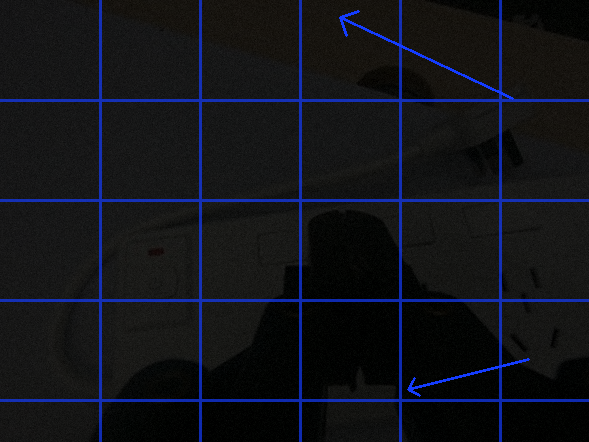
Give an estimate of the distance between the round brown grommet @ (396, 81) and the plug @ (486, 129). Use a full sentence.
The distance of the round brown grommet @ (396, 81) from the plug @ (486, 129) is about 9.3 cm.
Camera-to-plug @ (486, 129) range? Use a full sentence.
The estimated depth of the plug @ (486, 129) from the camera is 17.1 cm.
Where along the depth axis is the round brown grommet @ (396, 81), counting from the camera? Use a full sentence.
The z-distance from the camera to the round brown grommet @ (396, 81) is 24.8 cm.
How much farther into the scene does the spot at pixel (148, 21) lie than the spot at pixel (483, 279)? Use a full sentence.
Relative to the camera, the spot at pixel (148, 21) is deeper than the spot at pixel (483, 279) by 12.0 cm.
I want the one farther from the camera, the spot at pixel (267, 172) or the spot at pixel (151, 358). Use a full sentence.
Between the spot at pixel (151, 358) and the spot at pixel (267, 172), the one that lies farther from the camera is the spot at pixel (267, 172).
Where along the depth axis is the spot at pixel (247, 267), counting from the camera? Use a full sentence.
The camera sees the spot at pixel (247, 267) at a depth of 16.7 cm.
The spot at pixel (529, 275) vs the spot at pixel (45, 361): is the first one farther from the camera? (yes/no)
no
